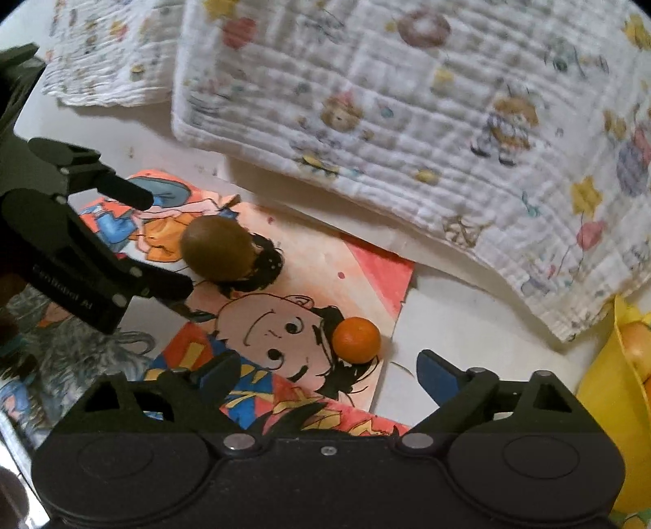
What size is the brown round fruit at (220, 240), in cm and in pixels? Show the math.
Real size ≈ 5.1 cm
Edge pixels: (208, 279), (228, 218)
Size in pixels = sqrt((228 - 208)^2 + (279 - 218)^2) = 64 px
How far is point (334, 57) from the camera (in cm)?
17.6
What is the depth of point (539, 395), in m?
0.068
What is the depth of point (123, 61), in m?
0.237
